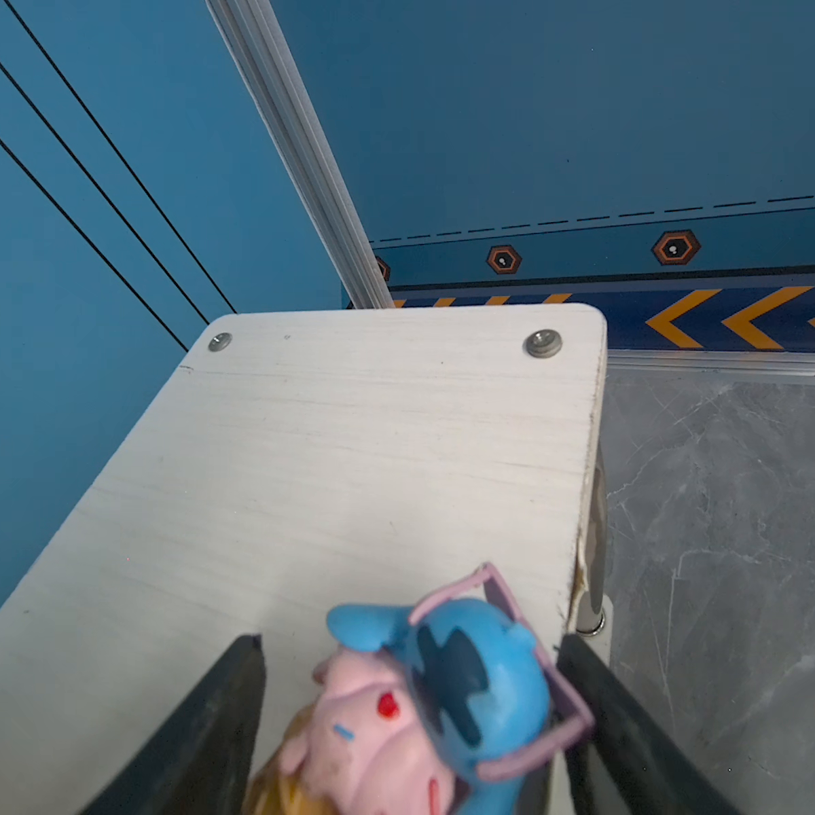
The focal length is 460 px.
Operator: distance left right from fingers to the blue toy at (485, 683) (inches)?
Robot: right: 0.4 inches
